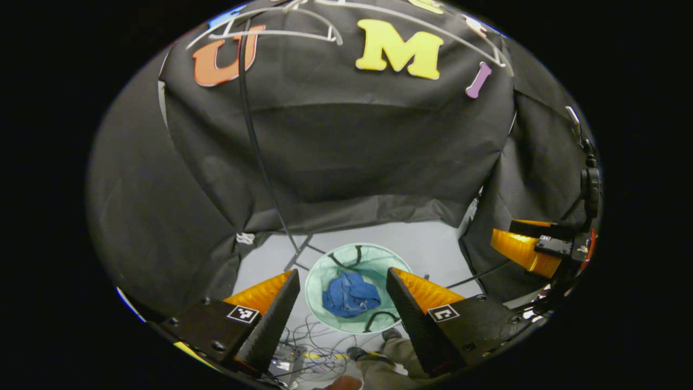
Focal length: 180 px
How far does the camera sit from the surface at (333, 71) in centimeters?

43.6

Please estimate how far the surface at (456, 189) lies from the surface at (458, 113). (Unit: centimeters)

55.4

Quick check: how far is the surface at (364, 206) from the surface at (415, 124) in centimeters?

62.3

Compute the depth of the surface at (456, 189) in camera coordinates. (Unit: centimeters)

94.1

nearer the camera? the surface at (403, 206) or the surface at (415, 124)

surface at (415, 124)

